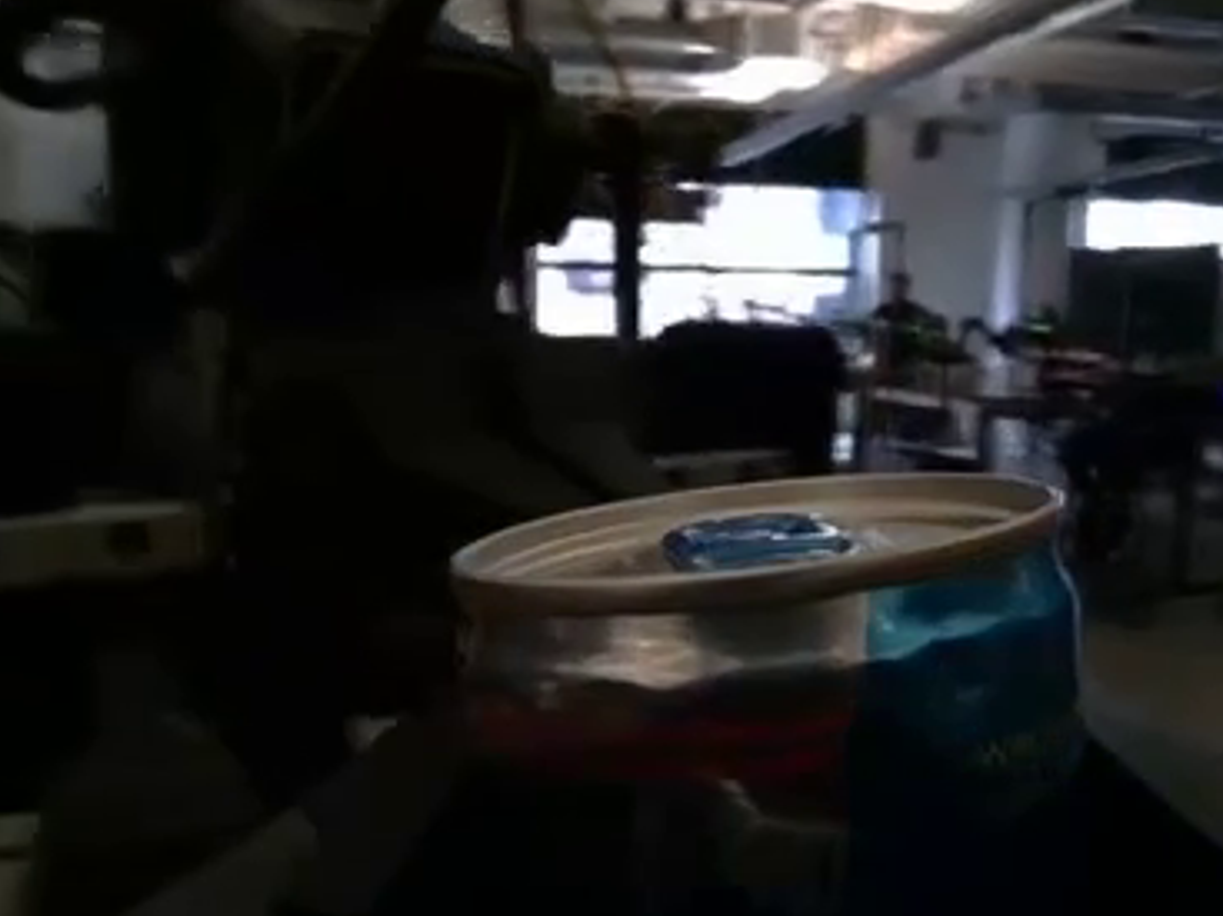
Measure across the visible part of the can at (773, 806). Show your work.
Actual size ≈ 4.1 cm
Opposite edges: (513, 816), (1063, 795)
Size in pixels = √((1063 - 513)² + (816 - 795)²) = 550 px
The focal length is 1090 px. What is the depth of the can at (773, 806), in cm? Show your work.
Depth = focal length · actual size / size in pixels = 1090 · 4.1 / 550 = 8.1 cm
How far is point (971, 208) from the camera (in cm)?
540.9
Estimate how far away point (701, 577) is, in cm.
7.8
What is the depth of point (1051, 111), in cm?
534.9
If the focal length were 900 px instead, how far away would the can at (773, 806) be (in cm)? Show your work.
Depth = focal length · actual size / size in pixels = 900 · 4.1 / 550 = 6.7 cm
